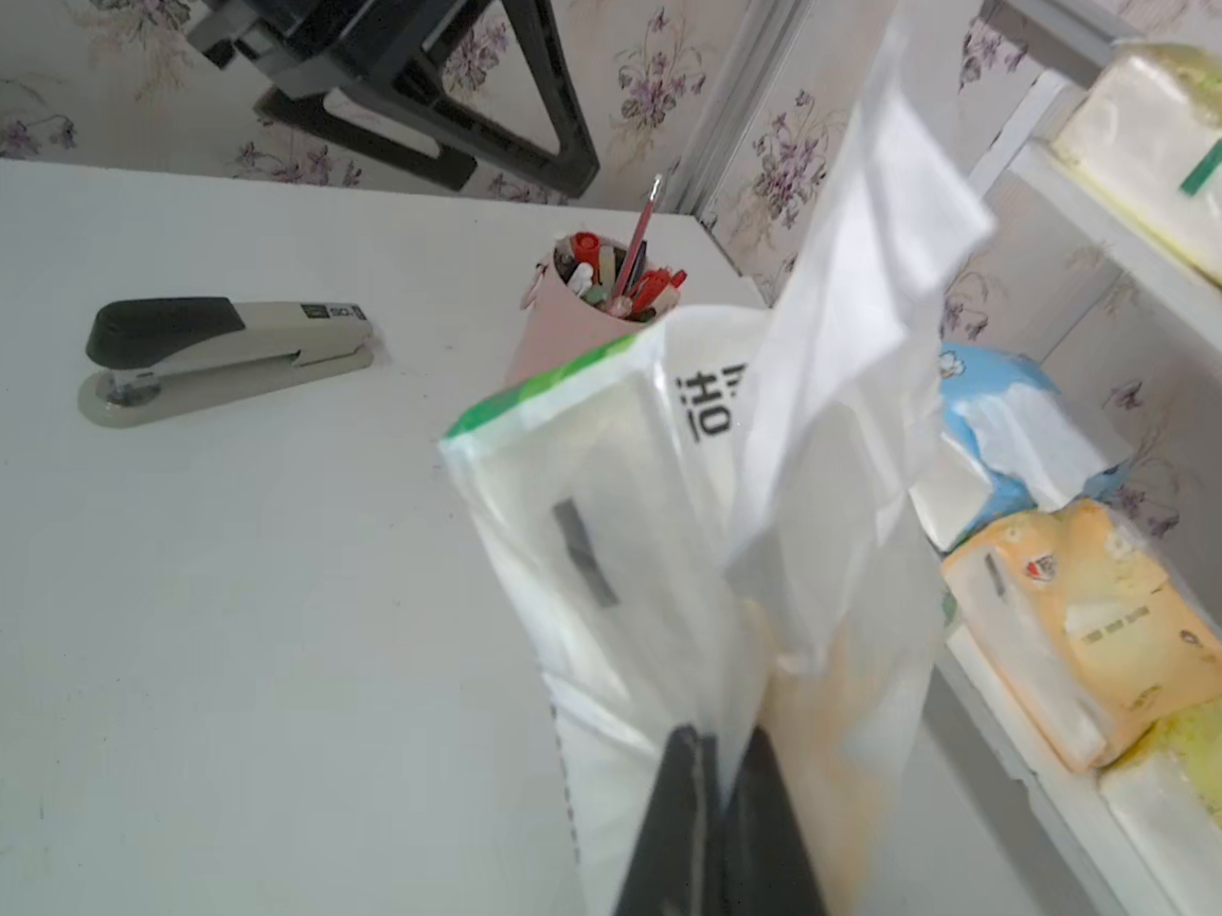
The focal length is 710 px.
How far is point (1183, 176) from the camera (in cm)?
26.1
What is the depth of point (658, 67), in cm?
78.1
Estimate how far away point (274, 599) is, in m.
0.362
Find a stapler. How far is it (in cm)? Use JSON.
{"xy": [184, 352], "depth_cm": 39.1}
